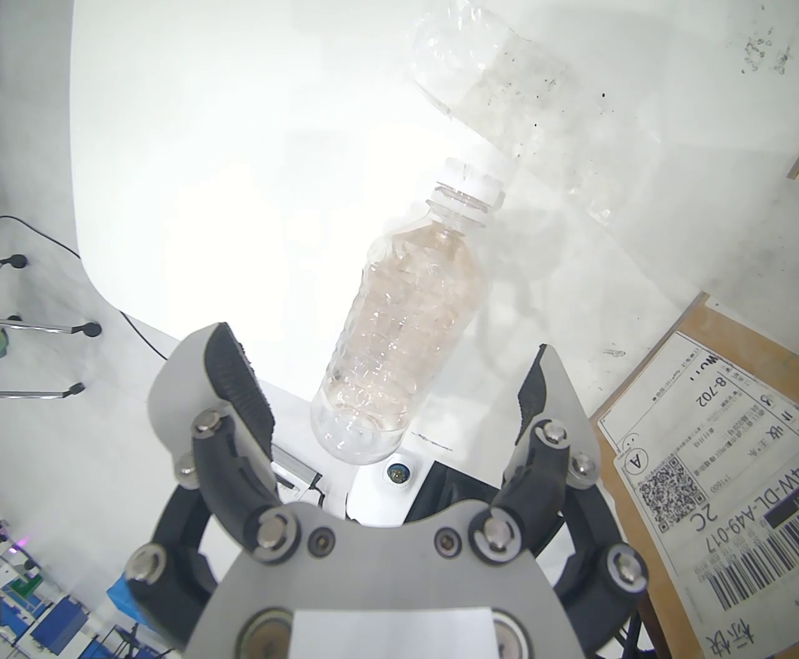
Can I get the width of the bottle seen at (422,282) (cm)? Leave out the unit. 6.2
